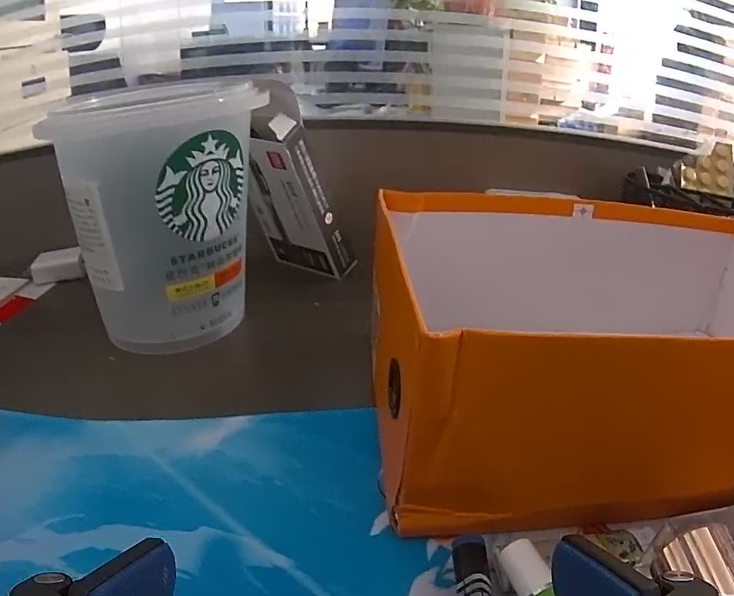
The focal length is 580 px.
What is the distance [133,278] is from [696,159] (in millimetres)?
591

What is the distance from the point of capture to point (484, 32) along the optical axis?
0.544 m

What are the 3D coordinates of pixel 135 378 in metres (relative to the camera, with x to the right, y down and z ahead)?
(-0.161, 0.051, 0.377)

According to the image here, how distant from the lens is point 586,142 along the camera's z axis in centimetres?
58.7

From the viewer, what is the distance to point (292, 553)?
244mm

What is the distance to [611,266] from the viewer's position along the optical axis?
0.415 metres

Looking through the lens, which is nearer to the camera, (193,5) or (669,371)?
(669,371)

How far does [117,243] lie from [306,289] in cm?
16.8

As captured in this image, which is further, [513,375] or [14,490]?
[14,490]

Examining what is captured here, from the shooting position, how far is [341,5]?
52.6 cm

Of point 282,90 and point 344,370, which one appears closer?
point 344,370

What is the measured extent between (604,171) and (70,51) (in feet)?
1.918

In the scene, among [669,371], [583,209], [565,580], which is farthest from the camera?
[583,209]

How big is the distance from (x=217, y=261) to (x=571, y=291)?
26.7 cm

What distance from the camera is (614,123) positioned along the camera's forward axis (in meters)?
0.587

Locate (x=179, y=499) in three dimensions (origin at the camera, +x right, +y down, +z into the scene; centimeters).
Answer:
(-9.7, 10.0, 27.2)

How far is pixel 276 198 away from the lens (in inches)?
20.48

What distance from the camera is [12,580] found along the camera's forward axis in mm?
215

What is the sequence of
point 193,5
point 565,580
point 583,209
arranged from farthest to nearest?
1. point 193,5
2. point 583,209
3. point 565,580

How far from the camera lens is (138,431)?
32.0cm

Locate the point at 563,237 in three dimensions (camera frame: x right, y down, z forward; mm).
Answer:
(142, -47, 406)

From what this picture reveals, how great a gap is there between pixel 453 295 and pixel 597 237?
0.387 ft

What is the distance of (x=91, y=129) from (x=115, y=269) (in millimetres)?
109
